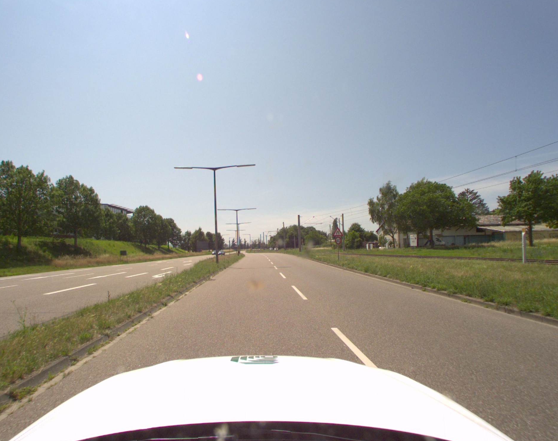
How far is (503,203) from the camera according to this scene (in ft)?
144

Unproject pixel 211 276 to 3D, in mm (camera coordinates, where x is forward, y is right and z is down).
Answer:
(15091, -3710, 3018)

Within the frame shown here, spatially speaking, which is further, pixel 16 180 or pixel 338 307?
pixel 16 180

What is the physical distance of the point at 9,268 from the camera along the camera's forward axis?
21861 millimetres

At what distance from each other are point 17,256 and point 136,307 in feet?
111

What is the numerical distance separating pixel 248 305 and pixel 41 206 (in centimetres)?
3869

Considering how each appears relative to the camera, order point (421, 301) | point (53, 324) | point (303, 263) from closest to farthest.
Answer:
1. point (53, 324)
2. point (421, 301)
3. point (303, 263)

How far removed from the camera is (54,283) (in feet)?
41.4

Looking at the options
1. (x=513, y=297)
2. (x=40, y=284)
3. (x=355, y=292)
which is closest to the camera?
(x=513, y=297)

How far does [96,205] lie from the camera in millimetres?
41206

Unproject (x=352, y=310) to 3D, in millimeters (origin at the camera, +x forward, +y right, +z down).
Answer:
(6801, 1689, 2094)

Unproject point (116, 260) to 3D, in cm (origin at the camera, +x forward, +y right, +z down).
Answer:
(3431, -2068, 505)

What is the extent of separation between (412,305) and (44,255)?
40.8m

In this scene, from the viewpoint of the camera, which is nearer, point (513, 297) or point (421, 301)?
point (513, 297)

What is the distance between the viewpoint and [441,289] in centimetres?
902

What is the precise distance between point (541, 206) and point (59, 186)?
6454cm

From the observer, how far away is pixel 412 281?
1061 centimetres

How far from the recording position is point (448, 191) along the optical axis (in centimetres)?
4659

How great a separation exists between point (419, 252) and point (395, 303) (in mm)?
32335

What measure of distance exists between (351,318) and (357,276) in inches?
325

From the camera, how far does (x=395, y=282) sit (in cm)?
1165

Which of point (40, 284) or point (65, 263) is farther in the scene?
point (65, 263)

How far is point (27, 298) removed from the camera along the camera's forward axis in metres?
8.44
